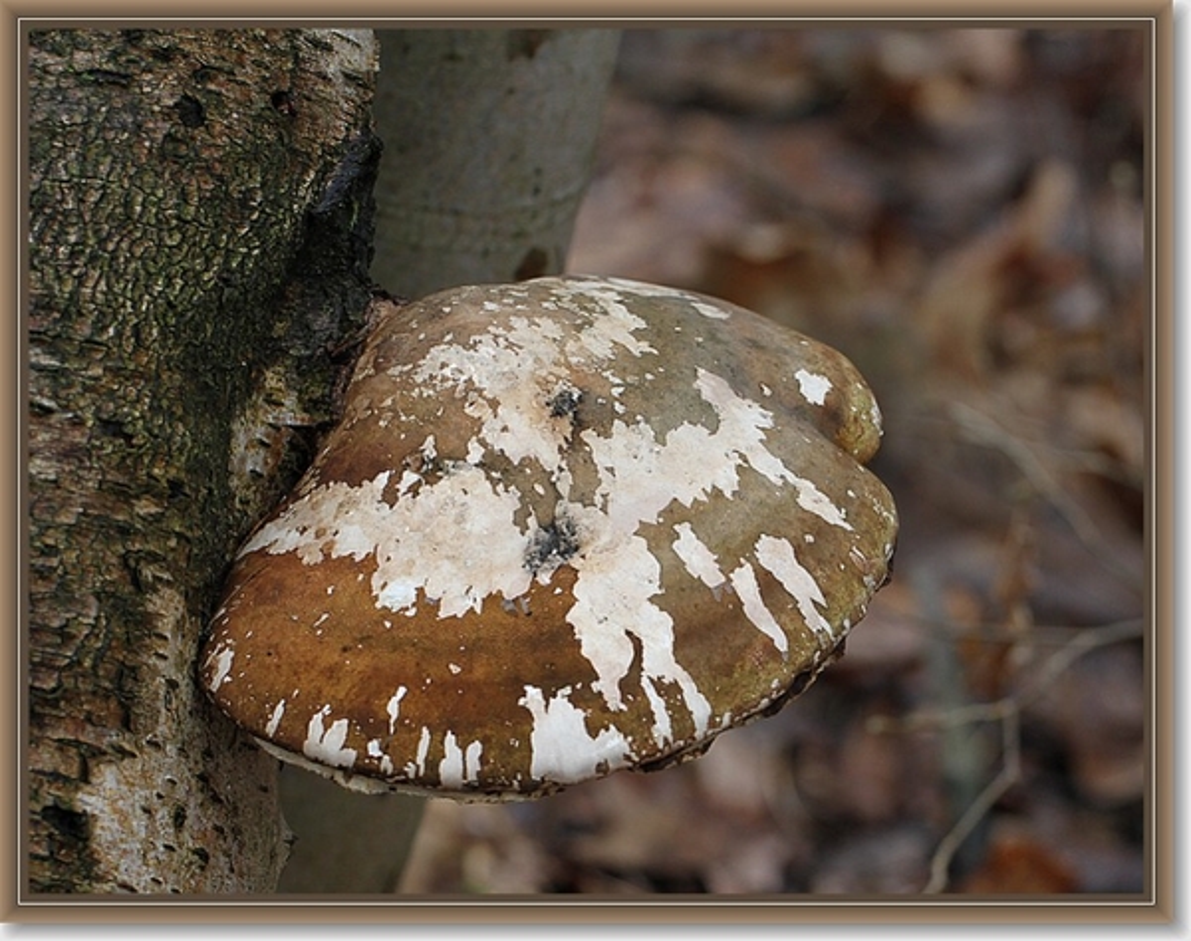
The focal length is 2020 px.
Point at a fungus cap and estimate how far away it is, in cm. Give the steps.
Position in the image: (558, 544)
Endpoints: (207, 681), (880, 419)
Apparent span = √((880 - 207)² + (681 - 419)²) = 722 px
True span ≈ 15.0 cm
Depth = focal length · true span / apparent span = 2020 · 15.0 / 722 = 42.0 cm
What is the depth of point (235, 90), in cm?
43.2
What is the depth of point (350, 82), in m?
0.452
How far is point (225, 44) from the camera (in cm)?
43.3
